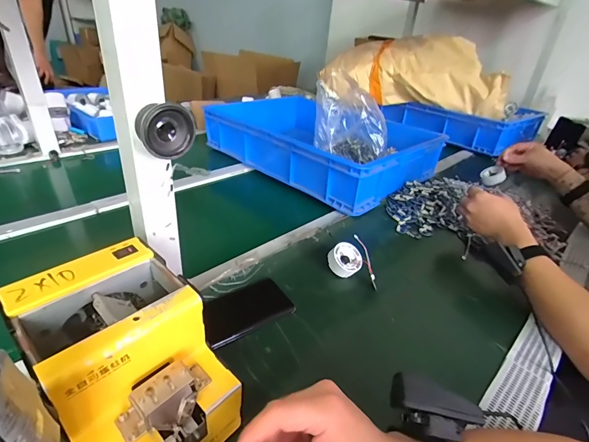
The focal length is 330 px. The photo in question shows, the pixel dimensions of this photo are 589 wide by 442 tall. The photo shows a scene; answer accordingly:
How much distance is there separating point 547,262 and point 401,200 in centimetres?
33.4

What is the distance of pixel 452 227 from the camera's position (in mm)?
732

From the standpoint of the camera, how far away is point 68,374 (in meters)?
0.227

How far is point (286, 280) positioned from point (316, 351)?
0.135 m

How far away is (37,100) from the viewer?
0.804 metres

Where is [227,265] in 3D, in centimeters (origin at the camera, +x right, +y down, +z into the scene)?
(-10.8, 7.1, 53.1)

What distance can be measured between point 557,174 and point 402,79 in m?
0.656

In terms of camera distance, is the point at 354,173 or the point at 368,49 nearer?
the point at 354,173

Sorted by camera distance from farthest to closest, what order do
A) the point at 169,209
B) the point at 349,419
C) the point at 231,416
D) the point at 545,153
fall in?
the point at 545,153 → the point at 169,209 → the point at 231,416 → the point at 349,419

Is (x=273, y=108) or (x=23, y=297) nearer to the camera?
(x=23, y=297)

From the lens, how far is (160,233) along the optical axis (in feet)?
1.311

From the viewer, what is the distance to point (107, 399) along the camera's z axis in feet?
0.858

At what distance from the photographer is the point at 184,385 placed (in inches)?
10.70

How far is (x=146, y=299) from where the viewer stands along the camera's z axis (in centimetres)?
35.6

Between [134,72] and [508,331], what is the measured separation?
1.920 ft

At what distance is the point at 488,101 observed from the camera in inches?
48.40

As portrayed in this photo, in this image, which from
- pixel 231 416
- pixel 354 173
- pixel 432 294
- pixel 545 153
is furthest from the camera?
pixel 545 153

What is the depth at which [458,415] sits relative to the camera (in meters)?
0.271

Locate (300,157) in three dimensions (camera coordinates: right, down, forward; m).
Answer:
(0.014, -0.150, 0.773)

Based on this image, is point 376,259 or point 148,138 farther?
point 376,259

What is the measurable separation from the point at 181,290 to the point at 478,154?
3.881 ft

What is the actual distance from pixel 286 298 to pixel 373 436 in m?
0.259

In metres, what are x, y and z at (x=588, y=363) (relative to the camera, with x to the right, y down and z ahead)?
(0.387, 0.187, 0.434)
